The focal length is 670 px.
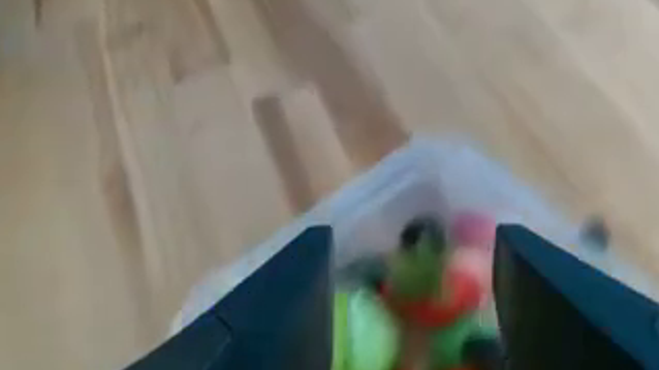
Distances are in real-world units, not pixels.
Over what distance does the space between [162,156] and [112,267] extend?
0.080 meters

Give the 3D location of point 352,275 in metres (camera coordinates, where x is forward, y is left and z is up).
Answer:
(0.333, -0.012, -0.044)

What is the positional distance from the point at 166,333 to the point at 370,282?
0.366ft

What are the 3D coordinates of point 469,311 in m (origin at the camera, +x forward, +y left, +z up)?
(0.319, -0.067, -0.059)

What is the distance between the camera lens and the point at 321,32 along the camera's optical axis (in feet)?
1.587

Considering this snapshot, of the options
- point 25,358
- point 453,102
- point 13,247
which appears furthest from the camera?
point 453,102

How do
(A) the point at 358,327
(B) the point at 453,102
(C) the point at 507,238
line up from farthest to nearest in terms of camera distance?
(B) the point at 453,102 → (A) the point at 358,327 → (C) the point at 507,238

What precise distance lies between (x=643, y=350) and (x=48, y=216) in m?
0.391

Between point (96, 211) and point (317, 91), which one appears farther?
point (317, 91)

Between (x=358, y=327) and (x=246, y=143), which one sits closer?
(x=358, y=327)

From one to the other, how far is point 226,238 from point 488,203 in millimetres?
148

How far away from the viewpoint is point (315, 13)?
49.7 cm

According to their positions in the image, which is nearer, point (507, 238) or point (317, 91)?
point (507, 238)

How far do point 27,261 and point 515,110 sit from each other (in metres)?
0.309

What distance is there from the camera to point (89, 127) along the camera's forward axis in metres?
0.444

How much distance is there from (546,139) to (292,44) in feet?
0.622

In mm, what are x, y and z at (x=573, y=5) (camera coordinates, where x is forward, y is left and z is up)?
(487, -183, 135)

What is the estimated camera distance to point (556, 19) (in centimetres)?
47.9

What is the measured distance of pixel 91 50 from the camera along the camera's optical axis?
488 millimetres

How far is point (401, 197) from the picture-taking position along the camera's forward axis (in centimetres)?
33.7

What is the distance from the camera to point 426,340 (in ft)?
1.039

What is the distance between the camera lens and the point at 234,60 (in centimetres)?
47.1

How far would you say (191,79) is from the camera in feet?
1.523
